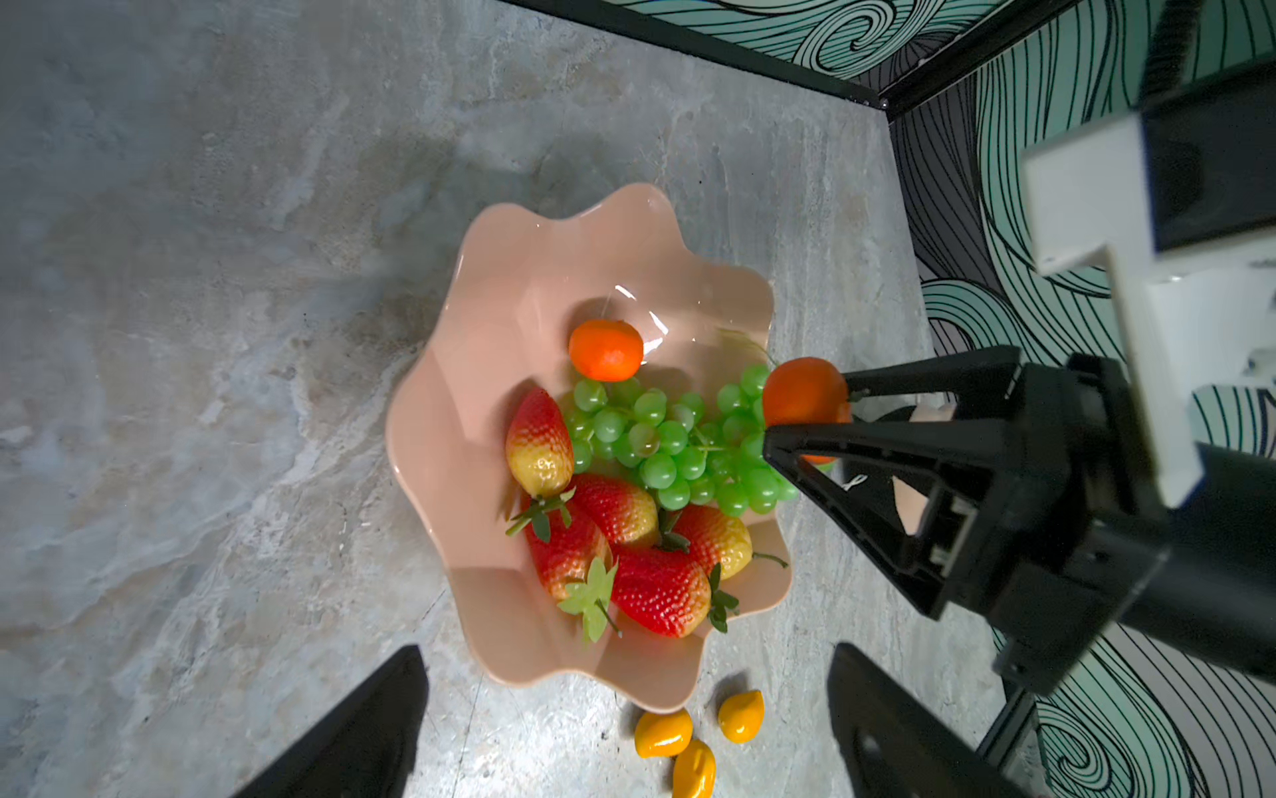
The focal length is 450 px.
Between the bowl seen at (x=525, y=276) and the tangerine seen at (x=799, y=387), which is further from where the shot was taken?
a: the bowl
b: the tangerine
a
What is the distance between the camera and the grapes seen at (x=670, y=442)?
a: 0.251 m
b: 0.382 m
a
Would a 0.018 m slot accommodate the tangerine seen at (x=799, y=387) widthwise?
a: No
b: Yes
a
